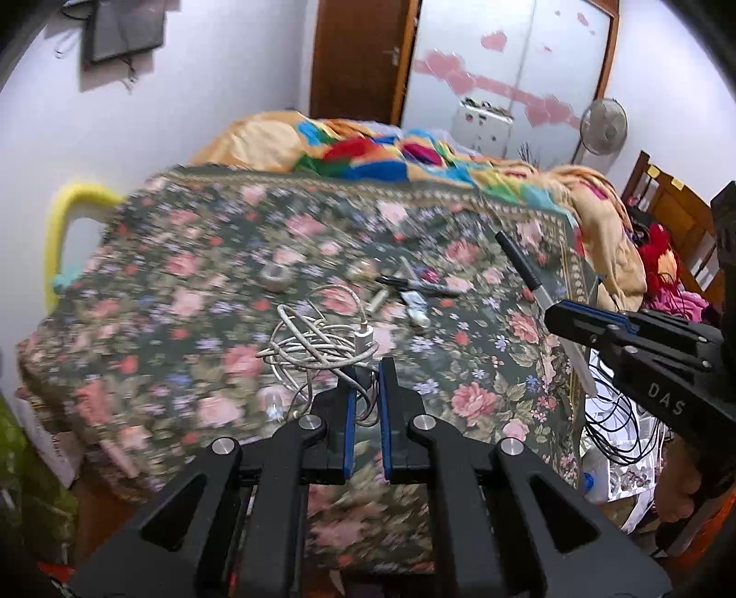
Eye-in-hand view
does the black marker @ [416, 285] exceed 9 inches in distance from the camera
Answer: yes
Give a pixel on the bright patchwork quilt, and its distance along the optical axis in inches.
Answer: [368, 152], 23.4 inches
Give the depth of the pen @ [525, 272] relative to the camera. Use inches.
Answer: roughly 7.0 inches
